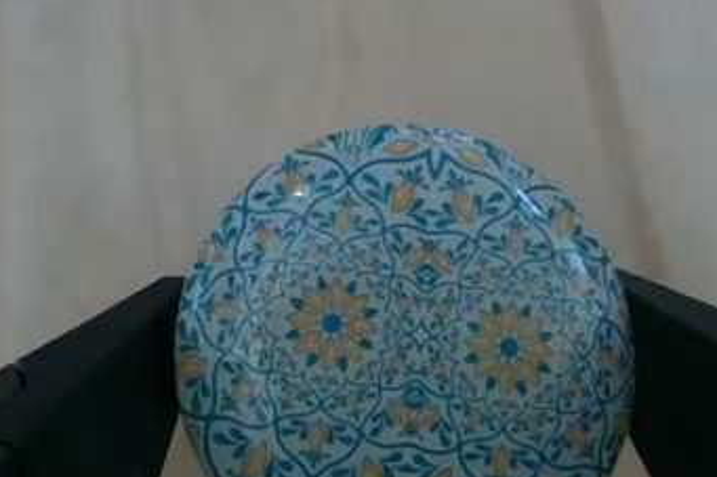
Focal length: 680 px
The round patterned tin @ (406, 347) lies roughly 23mm from the fingertips.
